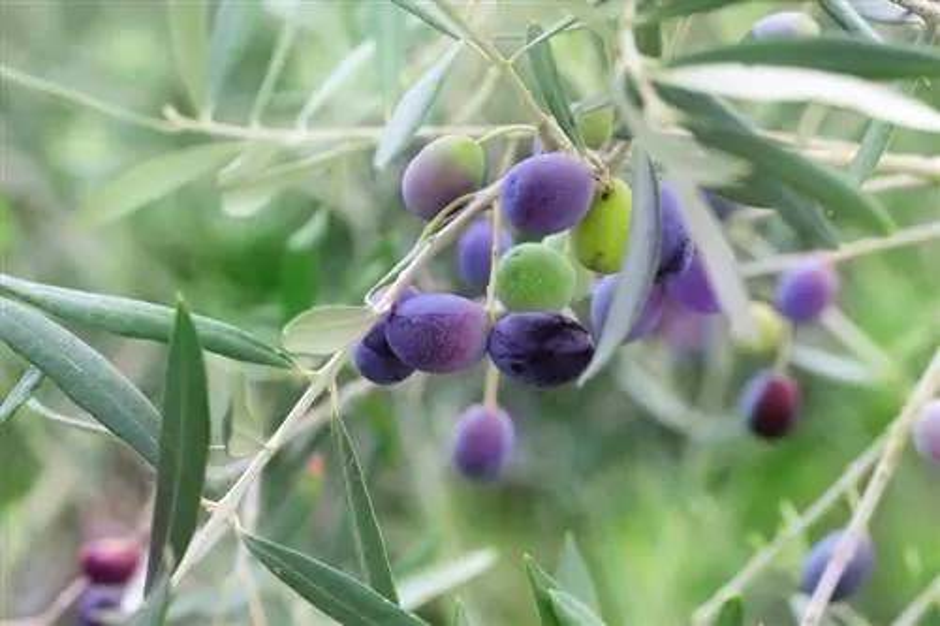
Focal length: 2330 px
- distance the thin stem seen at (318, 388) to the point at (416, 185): 4.9 centimetres
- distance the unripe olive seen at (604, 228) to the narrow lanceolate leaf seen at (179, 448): 9.5 centimetres
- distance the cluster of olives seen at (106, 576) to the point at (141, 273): 21.5 centimetres
